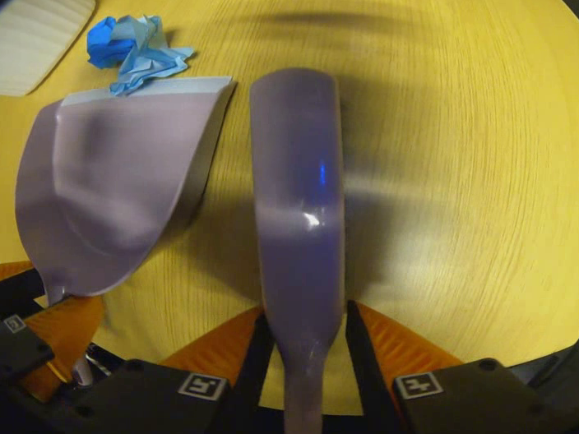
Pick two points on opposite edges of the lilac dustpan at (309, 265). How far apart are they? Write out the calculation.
Physical size: about 3.6 cm
Endpoints: (260, 268), (343, 264)
Size in the image = sqrt((343 - 260)^2 + (268 - 264)^2) = 83 px
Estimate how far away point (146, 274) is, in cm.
16.9
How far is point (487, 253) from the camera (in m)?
0.14
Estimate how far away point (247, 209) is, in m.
0.15
